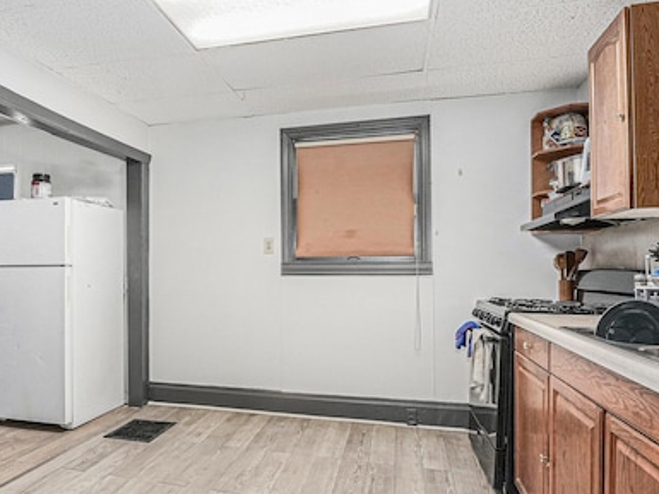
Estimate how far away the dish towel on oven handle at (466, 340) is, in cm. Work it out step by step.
Opposite edges: (477, 322), (466, 355)
Actual size ≈ 21.9 cm
Size in pixels = √((477 - 466)² + (355 - 322)²) = 35 px
Focal length ≈ 500 px
Depth = focal length · actual size / size in pixels = 500 · 21.9 / 35 = 312.9 cm
